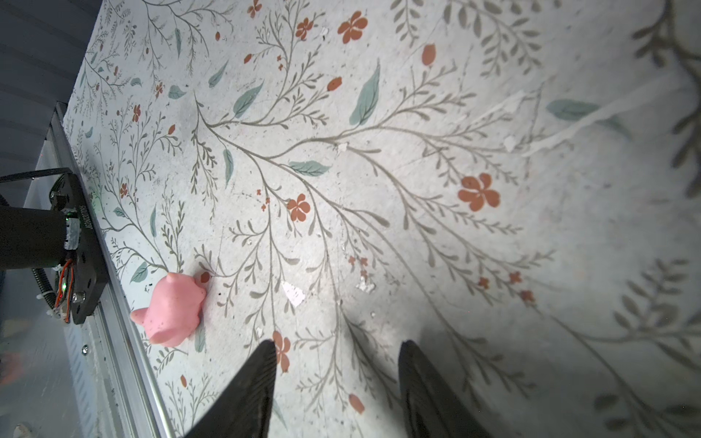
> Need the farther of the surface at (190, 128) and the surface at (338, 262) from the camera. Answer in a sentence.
I'd go with the surface at (190, 128).
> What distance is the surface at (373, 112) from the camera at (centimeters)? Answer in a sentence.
It's 12 cm away.
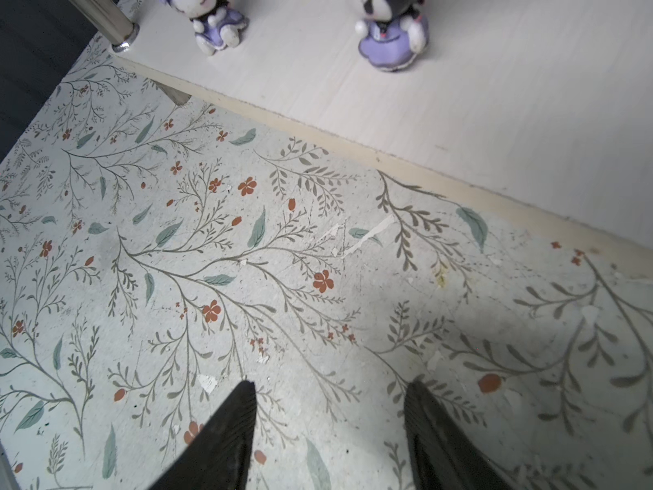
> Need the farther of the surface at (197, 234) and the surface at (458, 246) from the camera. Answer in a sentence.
I'd go with the surface at (197, 234).
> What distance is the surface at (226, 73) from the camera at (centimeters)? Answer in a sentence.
It's 18 cm away.
